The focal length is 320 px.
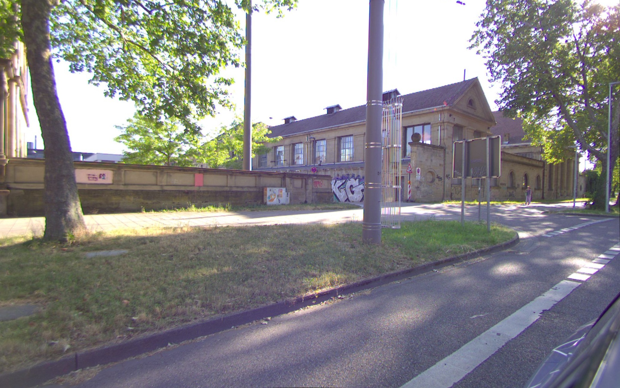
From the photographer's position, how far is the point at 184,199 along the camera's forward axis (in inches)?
527

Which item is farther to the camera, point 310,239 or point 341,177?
point 341,177

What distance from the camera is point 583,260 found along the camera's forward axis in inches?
268

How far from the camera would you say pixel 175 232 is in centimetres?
779

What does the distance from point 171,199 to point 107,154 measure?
5353cm

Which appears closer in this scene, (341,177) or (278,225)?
(278,225)

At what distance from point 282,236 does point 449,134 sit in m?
24.0

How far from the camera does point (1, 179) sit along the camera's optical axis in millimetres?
9708

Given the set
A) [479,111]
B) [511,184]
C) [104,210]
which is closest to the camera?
[104,210]

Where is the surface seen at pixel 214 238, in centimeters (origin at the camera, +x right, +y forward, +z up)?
(-203, 718, -104)

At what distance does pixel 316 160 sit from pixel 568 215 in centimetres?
2776

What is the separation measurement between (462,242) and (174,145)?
16533 mm

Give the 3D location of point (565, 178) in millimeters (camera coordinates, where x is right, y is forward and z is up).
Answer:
(42550, 52466, 1776)

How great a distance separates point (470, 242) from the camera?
768 cm

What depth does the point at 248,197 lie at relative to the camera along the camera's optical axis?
50.3ft

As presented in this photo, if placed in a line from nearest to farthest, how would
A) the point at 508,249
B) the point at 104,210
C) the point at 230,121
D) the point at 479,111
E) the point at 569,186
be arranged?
the point at 508,249, the point at 104,210, the point at 230,121, the point at 479,111, the point at 569,186

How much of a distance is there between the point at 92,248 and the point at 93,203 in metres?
6.38

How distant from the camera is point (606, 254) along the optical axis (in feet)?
24.4

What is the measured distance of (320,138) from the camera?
40.4 metres

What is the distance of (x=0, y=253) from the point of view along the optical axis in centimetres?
536

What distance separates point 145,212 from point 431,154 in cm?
2178

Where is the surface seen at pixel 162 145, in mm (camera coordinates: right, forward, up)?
(-8217, 18356, 2474)

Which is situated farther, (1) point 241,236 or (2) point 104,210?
(2) point 104,210
